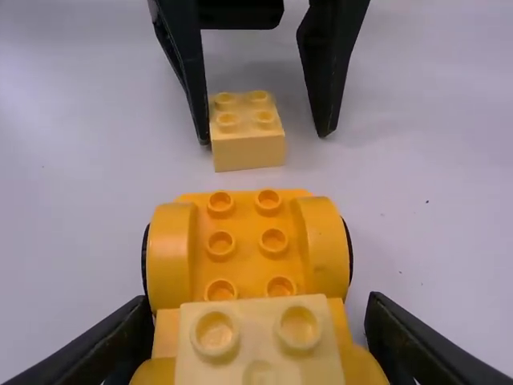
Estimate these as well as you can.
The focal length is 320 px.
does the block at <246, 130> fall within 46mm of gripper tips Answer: no
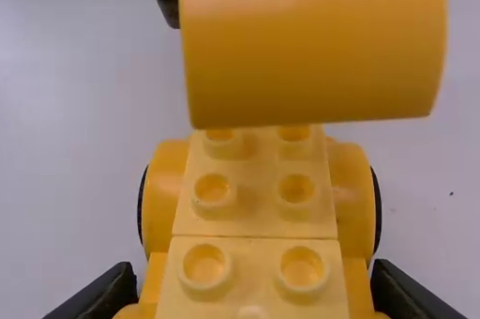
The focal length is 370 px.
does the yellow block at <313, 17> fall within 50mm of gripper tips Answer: no
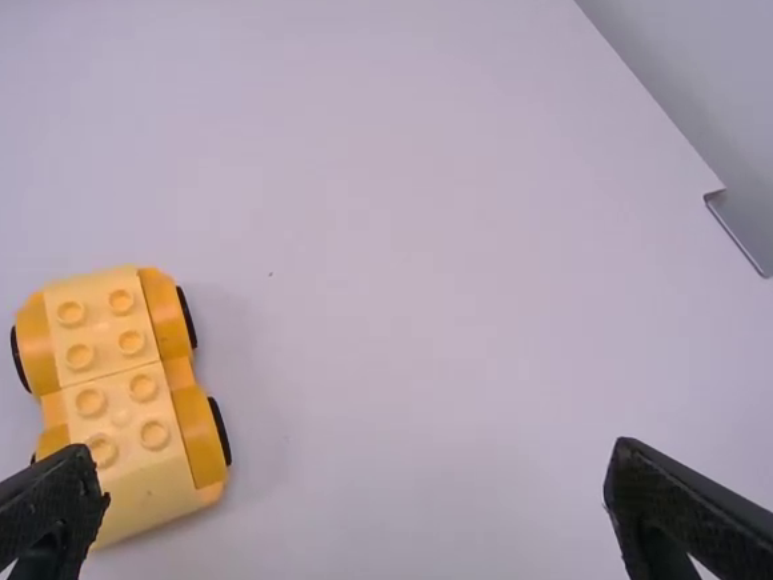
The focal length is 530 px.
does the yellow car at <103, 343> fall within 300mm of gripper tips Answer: yes
